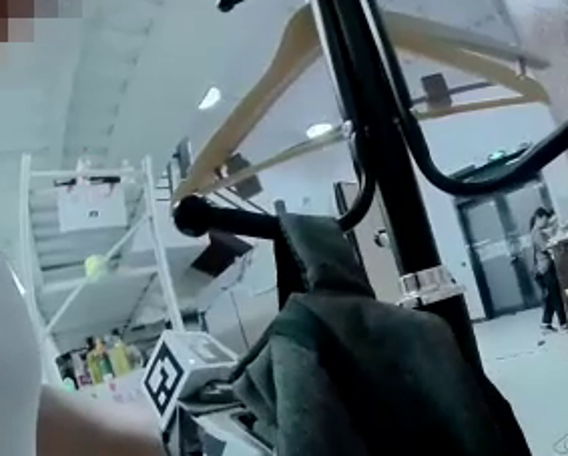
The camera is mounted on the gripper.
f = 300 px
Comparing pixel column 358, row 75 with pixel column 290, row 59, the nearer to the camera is pixel column 358, row 75.
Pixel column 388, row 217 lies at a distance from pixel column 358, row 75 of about 4.3 in.
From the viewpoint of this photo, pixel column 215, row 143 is 13.8 in away.
